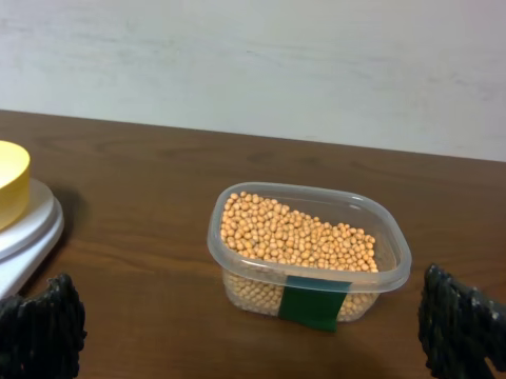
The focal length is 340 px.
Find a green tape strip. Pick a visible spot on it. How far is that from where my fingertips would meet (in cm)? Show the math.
Where the fingertips would meet: at (242, 313), depth ≈ 9.5 cm
Green tape strip: at (311, 305), depth ≈ 26.8 cm
Ahead = object depth − fingertip depth = 26.8 − 9.5 = 17.3 cm
Right of the fingertips ≈ 5.4 cm
Down from the fingertips ≈ 5.8 cm
Total distance = √(ahead² + right² + down²) = √(17.3² + 5.4² + 5.8²) = 19.0 cm
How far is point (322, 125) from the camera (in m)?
0.614
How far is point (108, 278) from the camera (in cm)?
31.1
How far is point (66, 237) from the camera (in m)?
0.351
